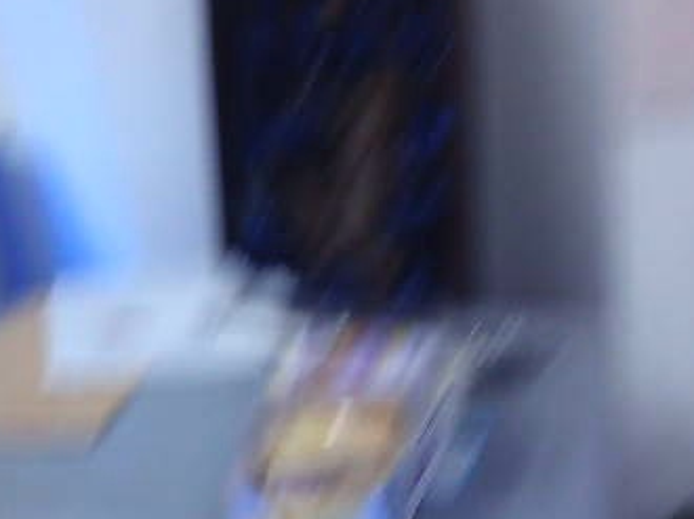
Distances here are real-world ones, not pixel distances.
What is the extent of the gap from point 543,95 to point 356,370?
1.739 feet

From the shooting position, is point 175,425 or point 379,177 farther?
point 379,177

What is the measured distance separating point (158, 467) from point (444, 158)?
421 mm

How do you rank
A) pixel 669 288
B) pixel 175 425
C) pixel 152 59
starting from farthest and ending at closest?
pixel 152 59, pixel 669 288, pixel 175 425

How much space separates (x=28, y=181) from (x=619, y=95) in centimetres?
64.0

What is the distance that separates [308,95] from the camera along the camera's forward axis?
838mm

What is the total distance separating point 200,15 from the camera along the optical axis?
2.780 feet

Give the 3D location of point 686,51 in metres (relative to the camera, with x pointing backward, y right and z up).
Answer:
(-0.669, 0.221, 0.137)

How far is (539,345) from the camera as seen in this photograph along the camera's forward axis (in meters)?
0.603

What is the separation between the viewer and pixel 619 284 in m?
0.721

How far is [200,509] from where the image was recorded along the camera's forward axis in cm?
43.6

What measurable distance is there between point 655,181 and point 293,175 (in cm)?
29.7

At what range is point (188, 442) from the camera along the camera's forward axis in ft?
1.644

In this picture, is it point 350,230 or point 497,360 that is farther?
point 350,230

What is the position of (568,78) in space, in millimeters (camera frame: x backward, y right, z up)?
(-874, 192, 158)

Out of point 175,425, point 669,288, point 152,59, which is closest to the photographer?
point 175,425

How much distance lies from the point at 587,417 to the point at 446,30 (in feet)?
1.278

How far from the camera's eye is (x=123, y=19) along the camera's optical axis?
37.50 inches

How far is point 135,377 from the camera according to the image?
58.6 centimetres

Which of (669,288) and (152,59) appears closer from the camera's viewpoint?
(669,288)

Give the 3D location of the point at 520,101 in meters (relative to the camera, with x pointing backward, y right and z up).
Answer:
(-0.888, 0.154, 0.141)

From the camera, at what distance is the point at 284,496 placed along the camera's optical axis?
37.8cm

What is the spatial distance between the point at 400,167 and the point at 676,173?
0.220 metres
